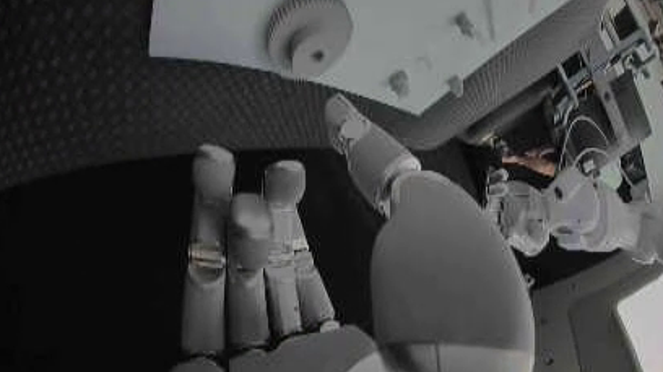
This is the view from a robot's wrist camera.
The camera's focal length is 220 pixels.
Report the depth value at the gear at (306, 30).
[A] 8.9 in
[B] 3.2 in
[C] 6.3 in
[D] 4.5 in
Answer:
[D]
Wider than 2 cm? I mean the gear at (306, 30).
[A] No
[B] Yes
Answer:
[B]
